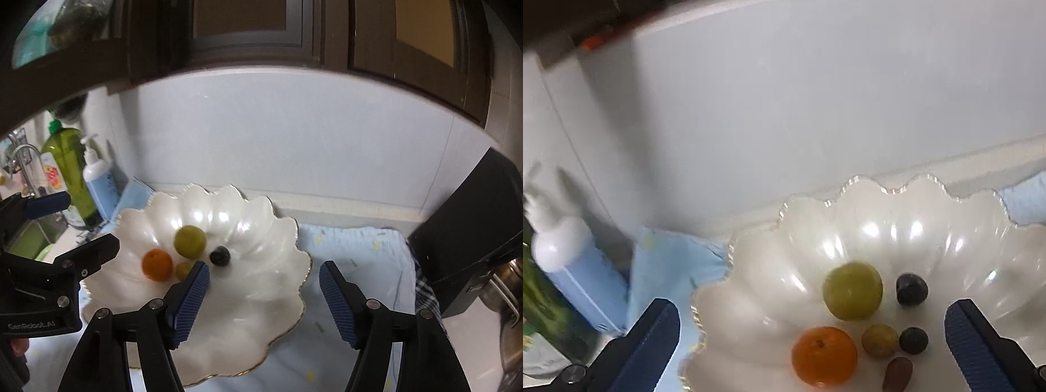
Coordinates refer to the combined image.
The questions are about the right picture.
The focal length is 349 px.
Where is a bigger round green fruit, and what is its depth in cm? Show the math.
Pixel: (851, 291)
Edges: (822, 291), (883, 291)
Apparent size = 883 - 822 = 61 px
Actual size ~ 4.7 cm
Depth = focal length * actual size / apparent size = 349 * 4.7 / 61 = 26.9 cm
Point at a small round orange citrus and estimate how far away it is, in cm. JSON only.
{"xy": [823, 356], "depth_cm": 21.8}
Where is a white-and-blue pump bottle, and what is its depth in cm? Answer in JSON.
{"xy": [573, 263], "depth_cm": 23.5}
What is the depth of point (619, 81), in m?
0.23
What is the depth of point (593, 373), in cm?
6.8
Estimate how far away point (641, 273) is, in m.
0.30
